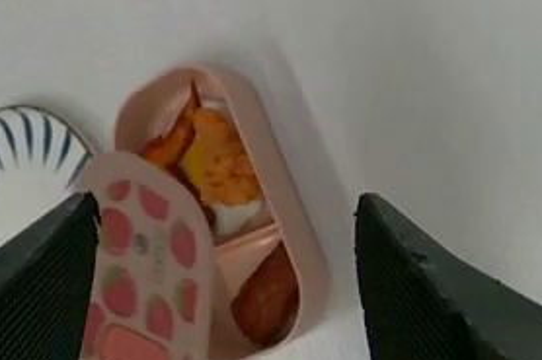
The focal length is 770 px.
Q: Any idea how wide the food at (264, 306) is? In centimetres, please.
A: Around 3.6 centimetres across.
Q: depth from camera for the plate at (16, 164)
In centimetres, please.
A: Approximately 62.8 centimetres.
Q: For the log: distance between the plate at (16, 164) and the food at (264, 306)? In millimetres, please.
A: Best guess: 259 millimetres.
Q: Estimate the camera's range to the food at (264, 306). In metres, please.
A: Depth: 0.481 metres.
